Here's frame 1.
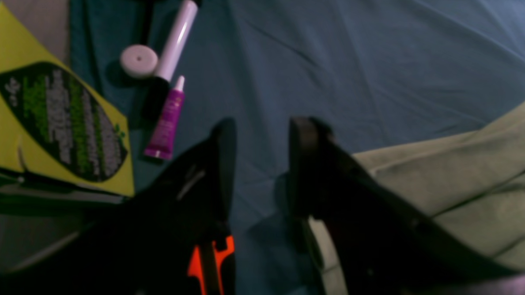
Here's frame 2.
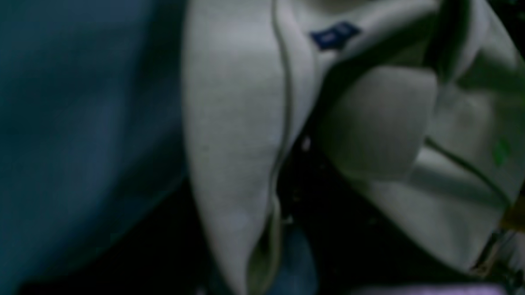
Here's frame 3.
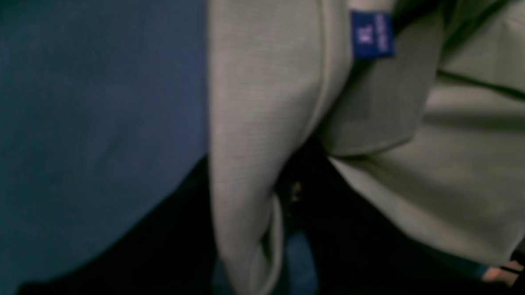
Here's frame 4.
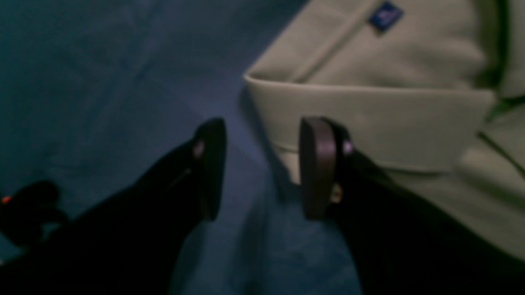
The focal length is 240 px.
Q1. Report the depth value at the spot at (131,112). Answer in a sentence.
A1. It's 0.202 m away.

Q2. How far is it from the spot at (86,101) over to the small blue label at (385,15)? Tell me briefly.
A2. Somewhere around 0.234 m.

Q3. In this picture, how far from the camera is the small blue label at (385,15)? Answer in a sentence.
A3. The small blue label at (385,15) sits about 0.146 m away.

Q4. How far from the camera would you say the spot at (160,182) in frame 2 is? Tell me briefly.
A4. About 0.106 m.

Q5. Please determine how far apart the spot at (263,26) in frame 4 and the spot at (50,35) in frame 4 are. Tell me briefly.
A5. Roughly 0.169 m in a straight line.

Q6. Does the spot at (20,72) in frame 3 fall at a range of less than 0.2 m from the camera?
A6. Yes.

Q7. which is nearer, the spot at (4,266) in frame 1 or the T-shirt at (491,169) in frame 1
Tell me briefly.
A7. Should be the spot at (4,266) in frame 1.

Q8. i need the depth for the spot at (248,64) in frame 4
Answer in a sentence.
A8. The camera is 0.173 m from the spot at (248,64) in frame 4.

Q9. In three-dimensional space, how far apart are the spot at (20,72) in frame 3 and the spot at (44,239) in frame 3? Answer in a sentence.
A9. I get 0.089 m.

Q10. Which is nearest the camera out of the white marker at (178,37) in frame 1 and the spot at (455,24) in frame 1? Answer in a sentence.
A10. It's the white marker at (178,37) in frame 1.

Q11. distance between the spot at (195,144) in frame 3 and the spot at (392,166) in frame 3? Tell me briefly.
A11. About 0.105 m.

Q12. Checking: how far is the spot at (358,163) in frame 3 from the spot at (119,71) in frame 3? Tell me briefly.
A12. Approximately 0.125 m.

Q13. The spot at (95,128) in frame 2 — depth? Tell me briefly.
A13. Roughly 0.096 m.

